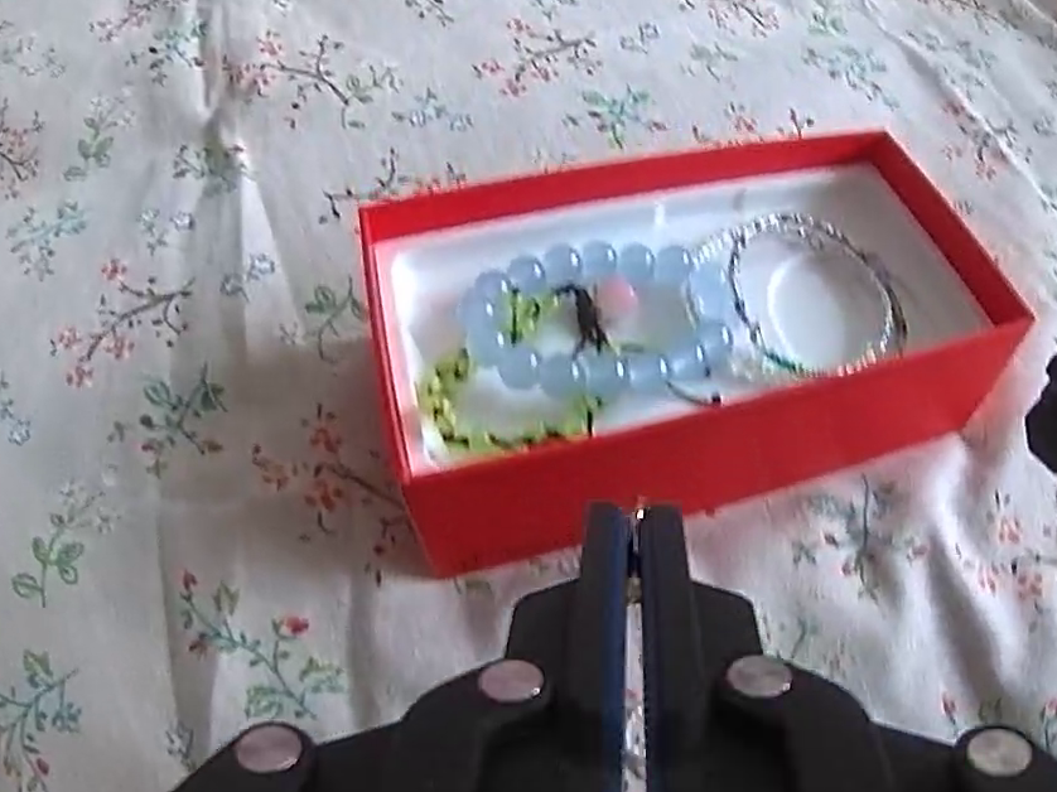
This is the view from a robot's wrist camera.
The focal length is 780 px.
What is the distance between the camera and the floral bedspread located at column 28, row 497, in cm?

18.8 centimeters

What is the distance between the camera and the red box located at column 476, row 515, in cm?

17.8 centimeters

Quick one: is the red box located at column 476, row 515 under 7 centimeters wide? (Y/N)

N

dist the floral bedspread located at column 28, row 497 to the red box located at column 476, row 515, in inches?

6.1 inches

